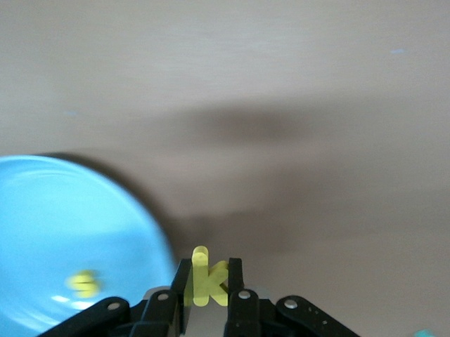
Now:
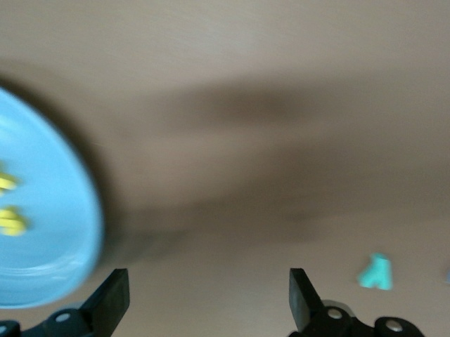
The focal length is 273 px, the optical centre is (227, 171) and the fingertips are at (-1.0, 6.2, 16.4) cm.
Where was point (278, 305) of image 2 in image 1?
out of view
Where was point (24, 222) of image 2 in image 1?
[97, 284]
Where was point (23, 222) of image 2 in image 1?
[97, 284]
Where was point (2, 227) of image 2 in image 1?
[79, 291]
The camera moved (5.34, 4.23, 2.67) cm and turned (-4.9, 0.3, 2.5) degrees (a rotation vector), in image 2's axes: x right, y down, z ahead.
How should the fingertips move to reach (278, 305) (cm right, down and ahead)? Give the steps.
In image 1: out of view, so can't triangulate
Depth ≈ 25.5 cm
Right of the camera ≈ 4.9 cm
Down from the camera ≈ 12.6 cm
Offset = (right, down, depth) − fingertips = (4.9, 12.6, 25.5) − (-1.0, 6.2, 16.4) = (5.9, 6.4, 9.1) cm
Between the fingers? no
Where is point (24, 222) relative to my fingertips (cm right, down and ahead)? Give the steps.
In image 1: (97, 284)
Lens distortion: small
Without the rotation = (97, 284) rotated by (4.9, -0.3, -2.5) degrees = (104, 263)
Shift in x = 104 − 24 = 80 px
Pixels from centre = 104 − 227 = -123 px
Depth = (focal length × move right − pixels from centre × move ahead) / shift = (273 × 5.34 − (-123) × 2.67) / 80 = (1457.82 − (-328.41)) / 80 = 1786.23 / 80 = 22.3 cm
Right of the camera = (x − centre x) × depth / focal length = (24 − 227) × 22.3 / 273 = -16.6 cm
Down from the camera = (y − centre y) × depth / focal length = (222 − 171) × 22.3 / 273 = 4.2 cm
Offset = (right, down, depth) − fingertips = (-16.6, 4.2, 22.3) − (-1.0, 6.2, 16.4) = (-15.6, -2.0, 5.9) cm
Between the fingers? no
